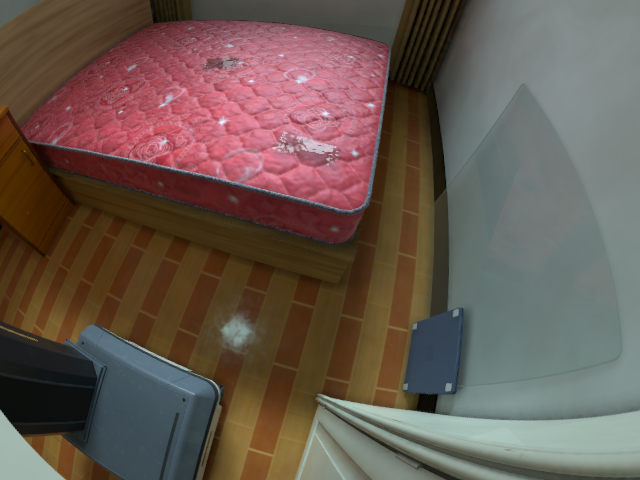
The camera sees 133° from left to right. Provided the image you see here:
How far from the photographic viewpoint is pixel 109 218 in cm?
113.2

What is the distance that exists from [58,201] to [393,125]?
2122mm

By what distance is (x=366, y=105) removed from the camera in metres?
1.03

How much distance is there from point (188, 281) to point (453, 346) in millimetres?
1033

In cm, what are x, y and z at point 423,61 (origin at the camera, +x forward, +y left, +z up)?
(176.3, -82.1, 141.5)

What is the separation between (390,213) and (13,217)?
1905 mm

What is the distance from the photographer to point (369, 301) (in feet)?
3.64

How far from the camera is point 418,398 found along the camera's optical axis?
36.51 inches

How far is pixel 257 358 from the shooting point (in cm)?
94.6

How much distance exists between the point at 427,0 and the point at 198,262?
2.19m

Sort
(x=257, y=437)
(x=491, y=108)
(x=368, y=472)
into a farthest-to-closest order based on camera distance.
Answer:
(x=491, y=108) > (x=257, y=437) > (x=368, y=472)

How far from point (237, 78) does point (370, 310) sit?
1.16 metres

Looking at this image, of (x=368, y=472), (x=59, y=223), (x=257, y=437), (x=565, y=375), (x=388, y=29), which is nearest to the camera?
(x=368, y=472)

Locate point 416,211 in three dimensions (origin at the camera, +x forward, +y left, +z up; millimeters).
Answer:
(1375, -503, 149)

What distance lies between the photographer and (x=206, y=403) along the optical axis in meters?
0.66

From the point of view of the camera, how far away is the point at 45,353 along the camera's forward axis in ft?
1.29

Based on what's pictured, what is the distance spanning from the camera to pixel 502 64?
2.720 feet

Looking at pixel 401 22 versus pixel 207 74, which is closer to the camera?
pixel 207 74

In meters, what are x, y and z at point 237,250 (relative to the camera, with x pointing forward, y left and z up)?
(1.080, 0.333, -0.042)

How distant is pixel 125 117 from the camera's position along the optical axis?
871mm

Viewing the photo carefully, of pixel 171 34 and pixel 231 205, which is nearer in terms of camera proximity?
pixel 231 205

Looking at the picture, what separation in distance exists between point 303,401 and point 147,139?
1106 mm

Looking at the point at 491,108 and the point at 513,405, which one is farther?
the point at 491,108
